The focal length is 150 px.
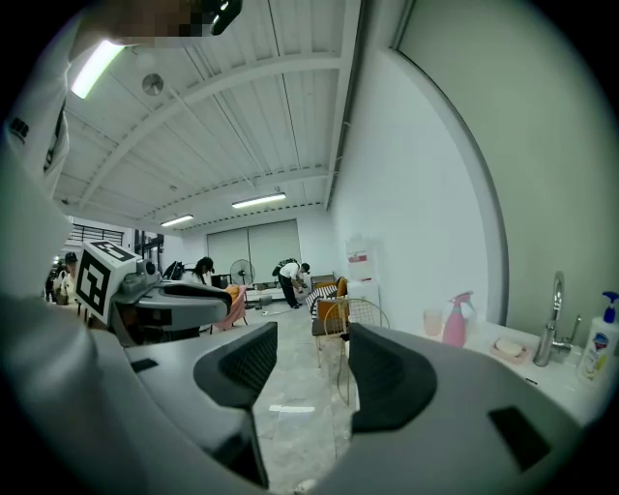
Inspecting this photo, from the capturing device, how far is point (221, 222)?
14.049ft

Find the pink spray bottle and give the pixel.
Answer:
[452,324]

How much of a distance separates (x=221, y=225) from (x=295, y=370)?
4.552 metres

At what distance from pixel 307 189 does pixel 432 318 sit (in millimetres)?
3552

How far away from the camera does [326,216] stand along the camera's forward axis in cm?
423.4

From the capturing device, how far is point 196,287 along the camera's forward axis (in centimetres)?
17.0

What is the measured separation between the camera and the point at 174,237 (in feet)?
13.795

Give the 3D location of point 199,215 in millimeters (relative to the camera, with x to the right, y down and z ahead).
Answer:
(-3233, -1078, 3603)

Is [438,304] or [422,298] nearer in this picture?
[438,304]

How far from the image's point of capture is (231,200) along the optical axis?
3271mm

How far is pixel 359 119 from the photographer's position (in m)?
1.169

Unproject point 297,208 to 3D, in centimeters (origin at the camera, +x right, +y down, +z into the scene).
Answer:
(-39.1, -130.7, 425.4)

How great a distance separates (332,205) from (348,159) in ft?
6.182

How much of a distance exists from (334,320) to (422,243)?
1.293 meters

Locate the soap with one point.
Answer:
(508, 346)

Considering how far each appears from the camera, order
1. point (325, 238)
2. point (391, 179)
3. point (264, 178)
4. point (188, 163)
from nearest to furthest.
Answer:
point (391, 179) < point (188, 163) < point (264, 178) < point (325, 238)

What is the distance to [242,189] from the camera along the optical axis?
8.615 feet

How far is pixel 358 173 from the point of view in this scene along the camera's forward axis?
5.170 ft

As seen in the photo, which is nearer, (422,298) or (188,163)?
(422,298)
